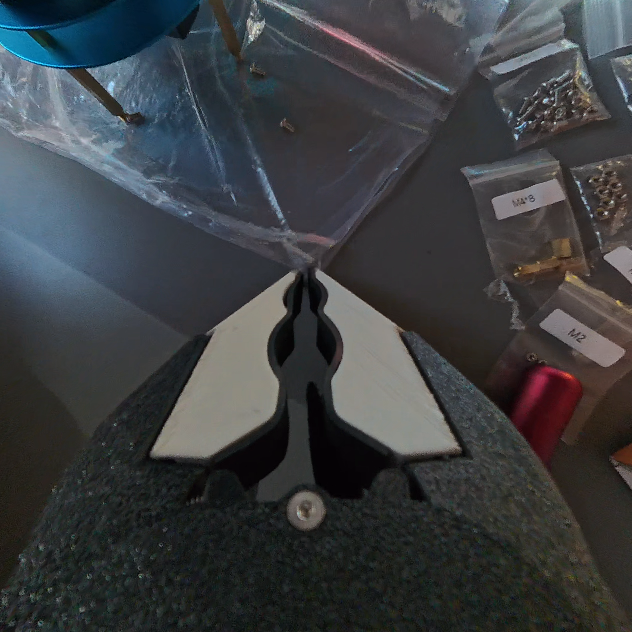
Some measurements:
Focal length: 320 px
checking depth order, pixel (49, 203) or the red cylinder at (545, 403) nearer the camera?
The red cylinder at (545, 403).
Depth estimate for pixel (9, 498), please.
Around 166 mm.
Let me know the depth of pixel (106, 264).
Around 168 mm.
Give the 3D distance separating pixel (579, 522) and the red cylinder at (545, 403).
Around 56 mm.
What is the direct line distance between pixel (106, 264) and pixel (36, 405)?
Around 82 mm.
